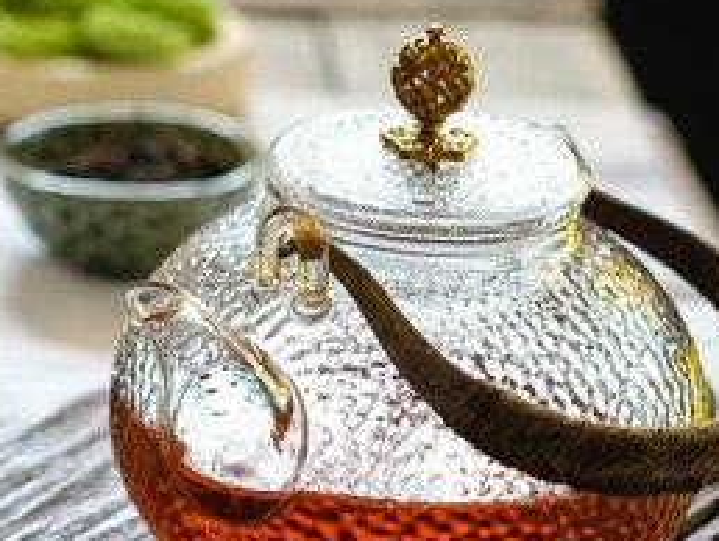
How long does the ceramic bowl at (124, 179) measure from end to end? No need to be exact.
0.09 m
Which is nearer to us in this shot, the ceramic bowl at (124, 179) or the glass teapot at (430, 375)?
the glass teapot
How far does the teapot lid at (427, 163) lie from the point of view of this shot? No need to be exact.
1.11 m
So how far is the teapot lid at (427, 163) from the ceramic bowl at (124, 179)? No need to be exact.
0.38 m
